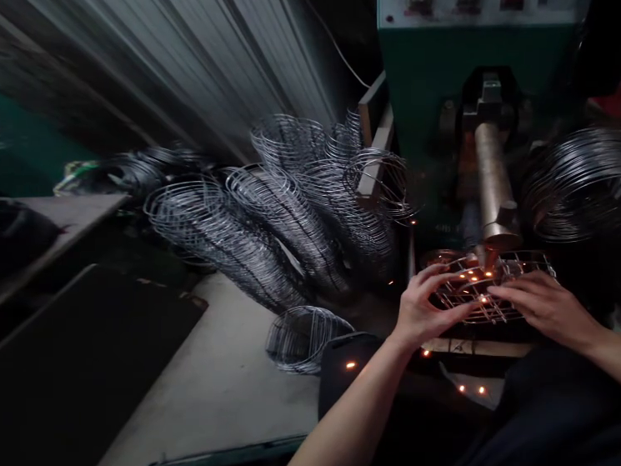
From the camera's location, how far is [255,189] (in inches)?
32.27

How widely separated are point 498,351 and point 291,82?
1.47 meters

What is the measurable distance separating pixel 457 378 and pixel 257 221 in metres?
0.85

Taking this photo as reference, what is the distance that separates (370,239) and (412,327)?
1.490 ft

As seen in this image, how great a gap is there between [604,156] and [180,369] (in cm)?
157.0

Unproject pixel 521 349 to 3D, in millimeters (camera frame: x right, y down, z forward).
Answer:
(562, 446, 564)

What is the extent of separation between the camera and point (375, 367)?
313mm

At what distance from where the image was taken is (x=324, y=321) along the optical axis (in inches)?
28.11

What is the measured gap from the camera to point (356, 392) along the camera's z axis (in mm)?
304

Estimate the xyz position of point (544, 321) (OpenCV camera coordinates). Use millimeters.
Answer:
(245, 132, 212)

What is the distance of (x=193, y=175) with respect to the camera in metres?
1.57

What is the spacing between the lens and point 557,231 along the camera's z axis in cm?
37.6

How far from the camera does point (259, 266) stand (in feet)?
2.86

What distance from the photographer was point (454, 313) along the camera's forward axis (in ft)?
0.97

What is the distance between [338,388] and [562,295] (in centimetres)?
34.4

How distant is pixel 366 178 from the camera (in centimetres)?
42.9

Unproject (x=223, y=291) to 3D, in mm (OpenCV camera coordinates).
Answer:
(-354, 347, 1428)
